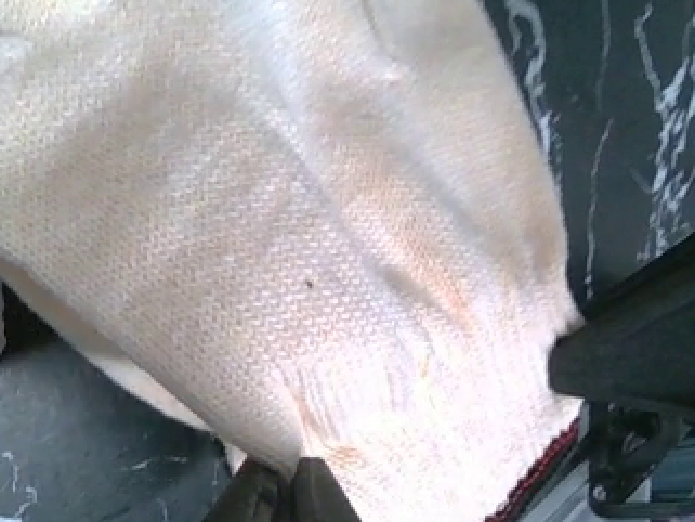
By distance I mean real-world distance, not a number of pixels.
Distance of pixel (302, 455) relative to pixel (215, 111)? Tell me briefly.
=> Straight-line distance, pixel (215, 111) to pixel (302, 455): 5.9 cm.
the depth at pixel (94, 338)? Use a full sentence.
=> The photo places pixel (94, 338) at a depth of 14.5 cm.
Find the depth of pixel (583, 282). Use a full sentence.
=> Measured from the camera, pixel (583, 282) is 33.6 cm away.
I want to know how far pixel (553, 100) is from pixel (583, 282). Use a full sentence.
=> Going straight from pixel (553, 100) to pixel (583, 282) covers 7.8 cm.
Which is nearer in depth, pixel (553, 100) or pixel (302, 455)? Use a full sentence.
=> In the depth comparison of pixel (553, 100) and pixel (302, 455), the closer one is pixel (302, 455).
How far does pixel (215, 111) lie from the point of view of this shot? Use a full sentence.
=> In this image, the depth of pixel (215, 111) is roughly 14.4 cm.
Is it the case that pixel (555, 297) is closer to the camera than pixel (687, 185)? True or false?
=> True.
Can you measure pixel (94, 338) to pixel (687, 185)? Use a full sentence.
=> The segment joining pixel (94, 338) and pixel (687, 185) has a length of 31.7 cm.
